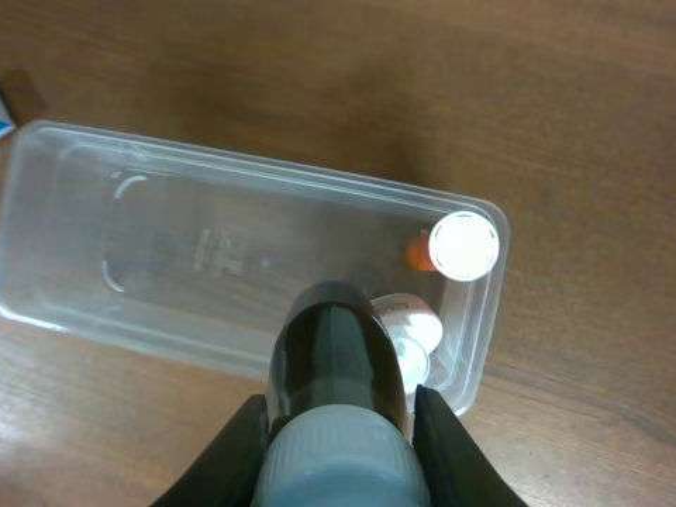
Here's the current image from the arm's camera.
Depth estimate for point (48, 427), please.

Point (48, 427) appears at a camera distance of 39.3 cm.

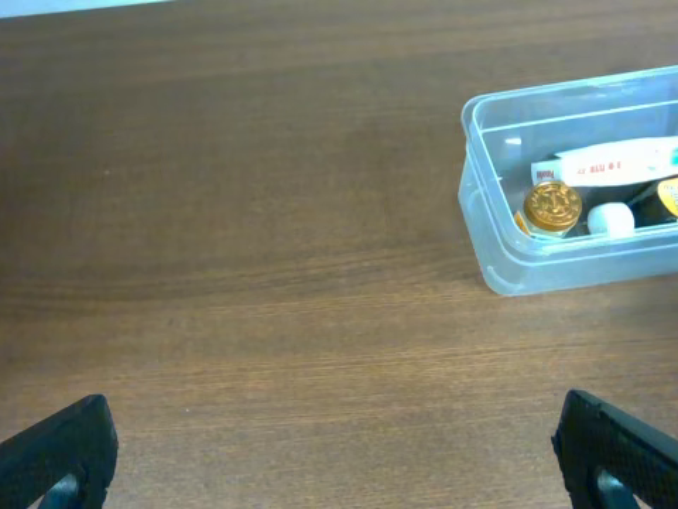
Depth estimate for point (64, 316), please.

Point (64, 316) appears at a camera distance of 37.6 cm.

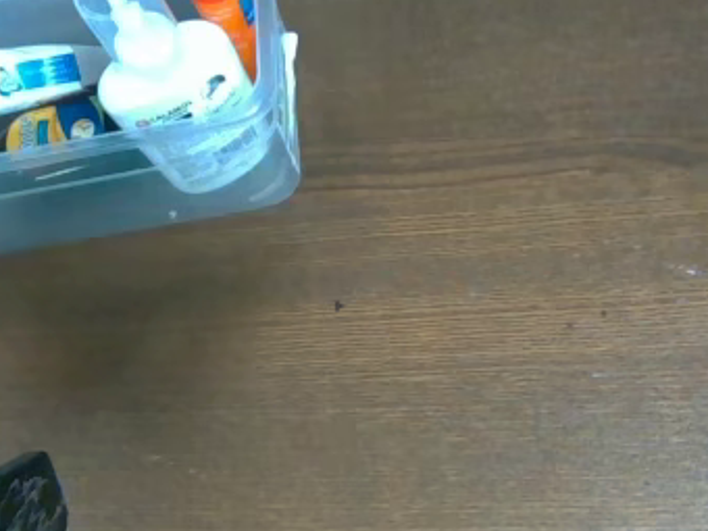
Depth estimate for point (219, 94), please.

Point (219, 94) appears at a camera distance of 31.0 cm.

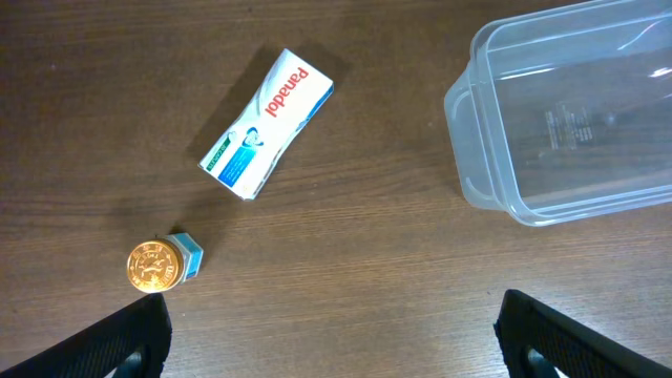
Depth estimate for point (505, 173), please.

Point (505, 173) appears at a camera distance of 21.0 cm.

